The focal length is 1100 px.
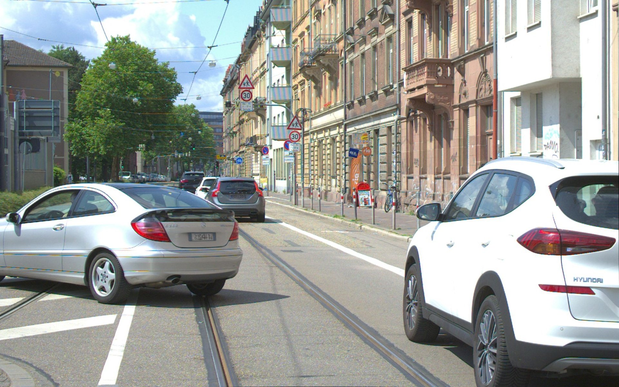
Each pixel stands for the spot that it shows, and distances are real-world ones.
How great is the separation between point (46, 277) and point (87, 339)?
3885 mm

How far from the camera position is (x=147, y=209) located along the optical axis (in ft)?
40.7

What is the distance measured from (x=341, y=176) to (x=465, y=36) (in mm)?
26789

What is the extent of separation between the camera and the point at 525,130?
2798 centimetres

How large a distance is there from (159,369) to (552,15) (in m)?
16.9

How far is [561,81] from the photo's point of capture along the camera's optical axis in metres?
23.8

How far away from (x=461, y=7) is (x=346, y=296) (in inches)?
839

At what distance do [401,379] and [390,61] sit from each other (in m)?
37.7

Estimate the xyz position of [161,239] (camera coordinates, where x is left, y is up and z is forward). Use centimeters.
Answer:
(161, -54, 1217)

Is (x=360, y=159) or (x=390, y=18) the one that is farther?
(x=360, y=159)

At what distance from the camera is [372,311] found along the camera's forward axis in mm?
12293

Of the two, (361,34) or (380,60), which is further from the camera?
(361,34)

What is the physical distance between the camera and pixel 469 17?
32.9 m

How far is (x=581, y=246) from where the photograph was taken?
6359 mm

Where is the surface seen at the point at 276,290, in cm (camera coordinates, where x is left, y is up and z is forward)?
(41, -131, 1441)

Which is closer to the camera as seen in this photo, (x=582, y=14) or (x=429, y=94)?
(x=582, y=14)

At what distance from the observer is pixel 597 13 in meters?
22.9

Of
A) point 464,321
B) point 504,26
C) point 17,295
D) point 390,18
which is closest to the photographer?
point 464,321

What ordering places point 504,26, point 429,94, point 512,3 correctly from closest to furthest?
1. point 512,3
2. point 504,26
3. point 429,94

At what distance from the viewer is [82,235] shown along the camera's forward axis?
13.2m

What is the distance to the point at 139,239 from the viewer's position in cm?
1231

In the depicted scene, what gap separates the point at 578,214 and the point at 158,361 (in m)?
3.94

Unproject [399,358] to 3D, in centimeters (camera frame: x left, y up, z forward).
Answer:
(-77, -140, 924)
